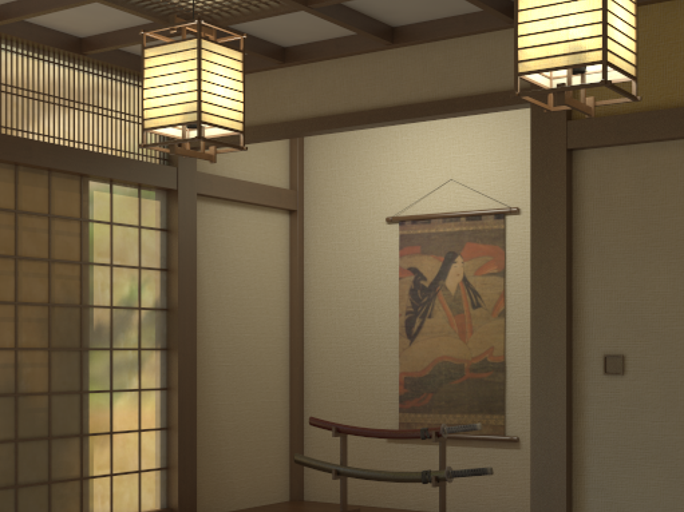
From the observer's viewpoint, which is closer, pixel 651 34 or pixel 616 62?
pixel 616 62

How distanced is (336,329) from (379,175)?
1115mm

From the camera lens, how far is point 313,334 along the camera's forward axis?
8.53 m

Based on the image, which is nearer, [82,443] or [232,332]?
[82,443]

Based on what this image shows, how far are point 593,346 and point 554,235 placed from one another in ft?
1.93

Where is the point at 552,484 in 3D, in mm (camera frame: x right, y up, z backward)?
(1054, -1154, -6028)

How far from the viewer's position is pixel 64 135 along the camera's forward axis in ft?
22.0

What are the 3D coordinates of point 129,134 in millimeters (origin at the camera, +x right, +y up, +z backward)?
(-1291, 738, -7188)

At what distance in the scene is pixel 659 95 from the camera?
5.98 m

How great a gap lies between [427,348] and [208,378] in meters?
1.49

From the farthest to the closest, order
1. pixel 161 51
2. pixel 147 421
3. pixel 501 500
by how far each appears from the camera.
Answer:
pixel 501 500
pixel 147 421
pixel 161 51

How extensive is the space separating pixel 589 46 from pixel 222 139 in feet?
15.3

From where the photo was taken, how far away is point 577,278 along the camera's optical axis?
6.12 m

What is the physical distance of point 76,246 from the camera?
675cm

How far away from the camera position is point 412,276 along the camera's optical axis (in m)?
8.13

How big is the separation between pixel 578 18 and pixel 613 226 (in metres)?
3.34

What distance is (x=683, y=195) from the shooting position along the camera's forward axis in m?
5.89

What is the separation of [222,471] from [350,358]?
124cm

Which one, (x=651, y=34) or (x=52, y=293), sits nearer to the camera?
(x=651, y=34)

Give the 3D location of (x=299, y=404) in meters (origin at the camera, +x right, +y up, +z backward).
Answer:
(-0.31, -1.07, -8.47)

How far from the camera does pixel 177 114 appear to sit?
11.3 feet

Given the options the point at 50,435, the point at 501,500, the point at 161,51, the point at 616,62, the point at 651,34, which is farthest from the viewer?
the point at 501,500

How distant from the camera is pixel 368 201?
27.4 feet
